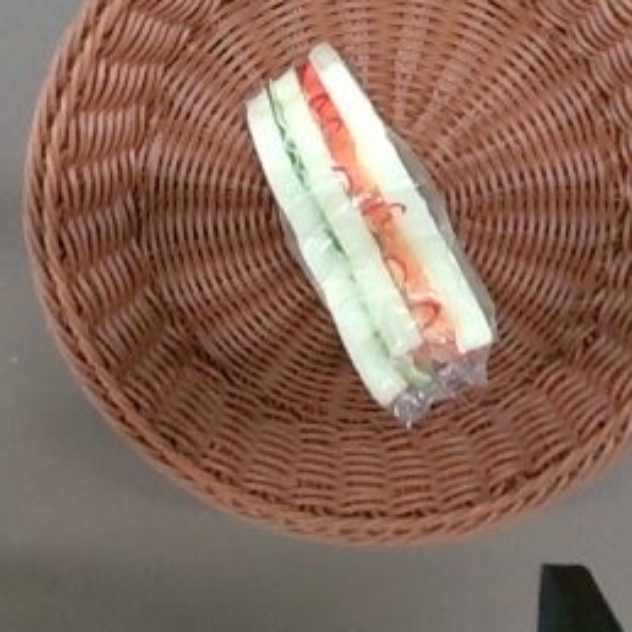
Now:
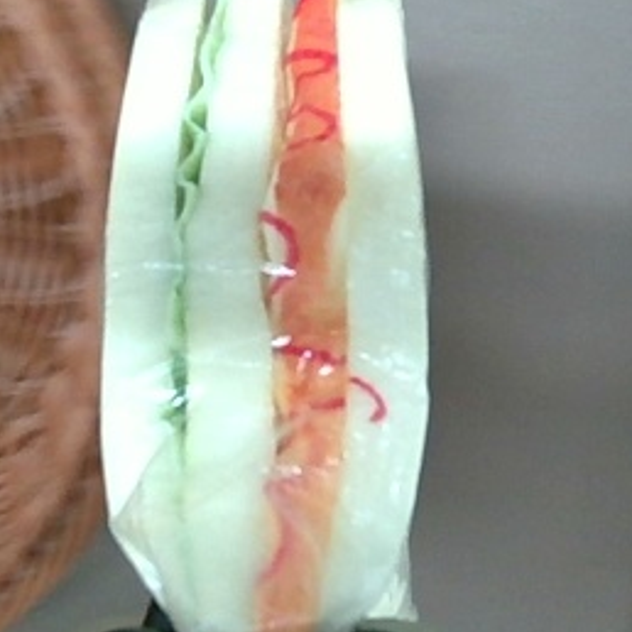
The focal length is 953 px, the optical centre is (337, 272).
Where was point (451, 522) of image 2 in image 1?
out of view
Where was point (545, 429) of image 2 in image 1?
out of view
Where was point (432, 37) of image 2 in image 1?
out of view
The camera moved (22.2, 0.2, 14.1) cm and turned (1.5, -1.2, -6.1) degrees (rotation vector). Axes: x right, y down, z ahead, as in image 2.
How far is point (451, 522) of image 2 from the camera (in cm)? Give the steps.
Same point in image 1: out of view, so can't triangulate
Estimated depth ~ 31.7 cm
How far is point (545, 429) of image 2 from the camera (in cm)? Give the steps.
Same point in image 1: out of view, so can't triangulate
Estimated depth ~ 30.8 cm
